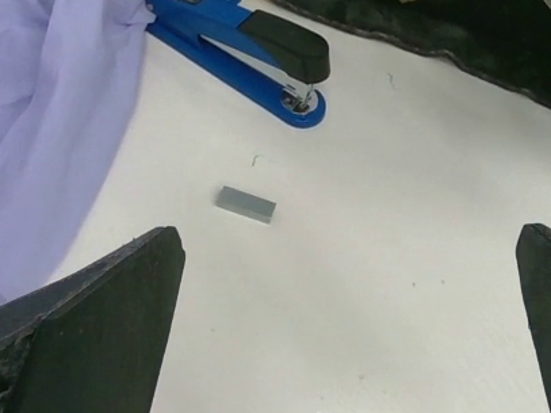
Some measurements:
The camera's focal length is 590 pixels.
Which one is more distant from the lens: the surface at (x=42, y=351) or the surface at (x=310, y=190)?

the surface at (x=310, y=190)

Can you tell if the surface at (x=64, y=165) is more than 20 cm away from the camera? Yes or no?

yes

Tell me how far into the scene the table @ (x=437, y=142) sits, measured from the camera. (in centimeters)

43.9 cm

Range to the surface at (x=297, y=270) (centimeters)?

37.8 cm

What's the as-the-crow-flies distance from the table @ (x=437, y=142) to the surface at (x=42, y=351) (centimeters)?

39.0 cm

